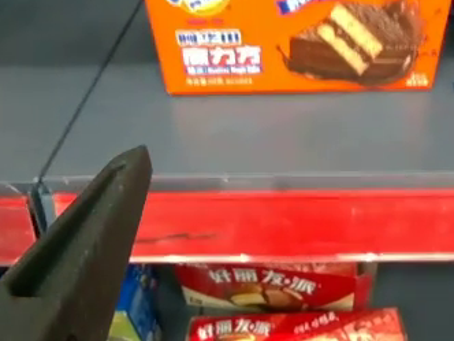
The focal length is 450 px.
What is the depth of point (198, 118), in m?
0.28
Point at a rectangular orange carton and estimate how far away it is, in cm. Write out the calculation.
Location: (293, 10)
Edge pixels: (149, 12), (447, 12)
Span in the image = 447 − 149 = 298 px
True span ≈ 17.6 cm
Distance = focal length × true span / span in the image = 450 × 17.6 / 298 = 26.6 cm
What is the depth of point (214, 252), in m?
0.25
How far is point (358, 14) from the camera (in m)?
0.27
